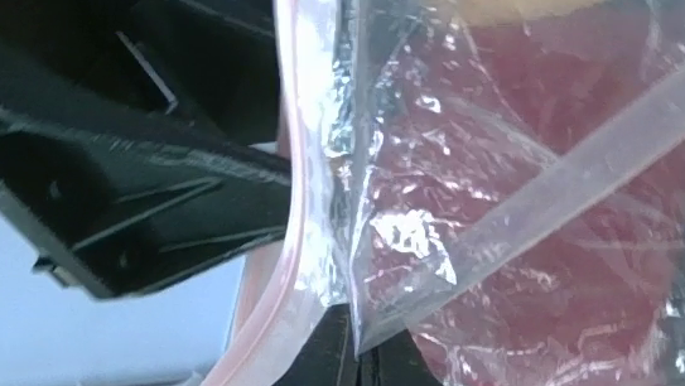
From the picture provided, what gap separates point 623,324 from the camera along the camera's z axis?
368mm

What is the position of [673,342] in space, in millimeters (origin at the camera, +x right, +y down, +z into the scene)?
(152, 69, 367)

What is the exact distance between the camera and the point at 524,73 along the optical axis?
0.368 m

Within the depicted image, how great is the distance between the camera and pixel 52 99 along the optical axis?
0.206 m

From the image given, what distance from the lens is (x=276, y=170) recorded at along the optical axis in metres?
0.208

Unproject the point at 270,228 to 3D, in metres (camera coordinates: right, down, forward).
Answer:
(-0.019, 0.010, 0.222)

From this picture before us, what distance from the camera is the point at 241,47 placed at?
244 millimetres

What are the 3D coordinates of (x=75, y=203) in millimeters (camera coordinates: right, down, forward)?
(-73, 3, 224)

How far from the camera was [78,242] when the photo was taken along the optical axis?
0.735 feet

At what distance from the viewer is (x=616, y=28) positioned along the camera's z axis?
358 millimetres

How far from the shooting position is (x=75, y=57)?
238mm

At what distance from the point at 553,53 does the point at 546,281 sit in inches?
4.08

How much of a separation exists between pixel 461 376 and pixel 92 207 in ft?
0.705

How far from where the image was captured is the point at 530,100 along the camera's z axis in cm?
36.3
